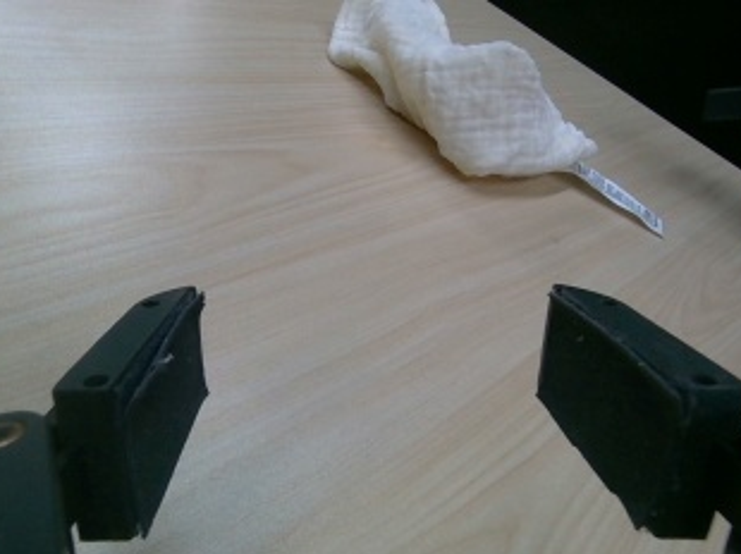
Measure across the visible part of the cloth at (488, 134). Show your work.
Actual size ≈ 6.9 cm
Edges: (459, 170), (539, 75)
Apparent size = √((539 − 459)² + (170 − 75)²) = 124 px
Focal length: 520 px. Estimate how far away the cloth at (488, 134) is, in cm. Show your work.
Distance = focal length × actual size / apparent size = 520 × 6.9 / 124 = 28.9 cm
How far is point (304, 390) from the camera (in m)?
0.175
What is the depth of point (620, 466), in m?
0.078
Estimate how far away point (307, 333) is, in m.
0.192
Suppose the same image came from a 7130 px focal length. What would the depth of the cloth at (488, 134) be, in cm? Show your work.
Distance = focal length × actual size / apparent size = 7130 × 6.9 / 124 = 396.8 cm
